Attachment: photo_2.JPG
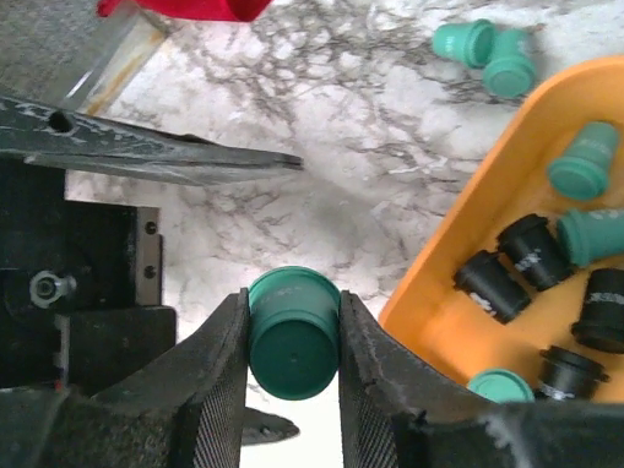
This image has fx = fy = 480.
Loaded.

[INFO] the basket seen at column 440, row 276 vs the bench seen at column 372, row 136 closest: the basket
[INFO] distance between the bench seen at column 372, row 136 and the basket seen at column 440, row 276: 0.155 m
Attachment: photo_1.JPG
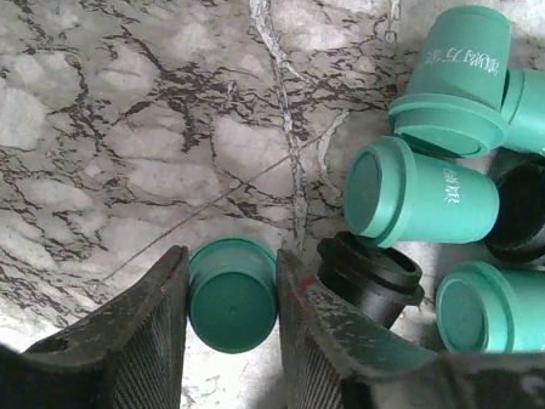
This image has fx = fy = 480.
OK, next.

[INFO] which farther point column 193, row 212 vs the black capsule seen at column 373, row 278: point column 193, row 212
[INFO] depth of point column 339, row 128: 0.173 m
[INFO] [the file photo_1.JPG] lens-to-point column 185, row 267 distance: 0.137 m
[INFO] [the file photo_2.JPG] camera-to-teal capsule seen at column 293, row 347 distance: 0.105 m
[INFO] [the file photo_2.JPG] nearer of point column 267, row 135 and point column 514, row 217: point column 514, row 217
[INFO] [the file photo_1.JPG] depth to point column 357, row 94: 0.172 m
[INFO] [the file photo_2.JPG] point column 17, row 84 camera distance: 0.646 m
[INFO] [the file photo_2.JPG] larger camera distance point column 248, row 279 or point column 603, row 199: point column 248, row 279
